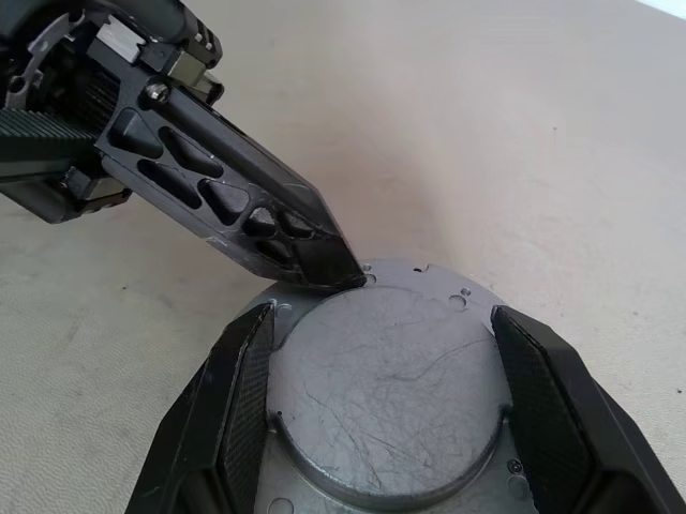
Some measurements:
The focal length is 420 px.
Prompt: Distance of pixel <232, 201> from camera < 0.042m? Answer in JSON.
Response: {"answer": false}

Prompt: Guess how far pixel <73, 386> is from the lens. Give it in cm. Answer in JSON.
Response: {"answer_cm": 12.1}

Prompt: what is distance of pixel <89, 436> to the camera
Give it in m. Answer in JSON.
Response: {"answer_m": 0.112}

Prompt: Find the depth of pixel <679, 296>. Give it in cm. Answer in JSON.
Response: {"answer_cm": 14.7}

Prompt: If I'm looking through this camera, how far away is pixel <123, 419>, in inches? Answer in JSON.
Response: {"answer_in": 4.5}

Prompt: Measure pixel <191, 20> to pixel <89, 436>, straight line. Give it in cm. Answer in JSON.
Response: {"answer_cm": 10.9}

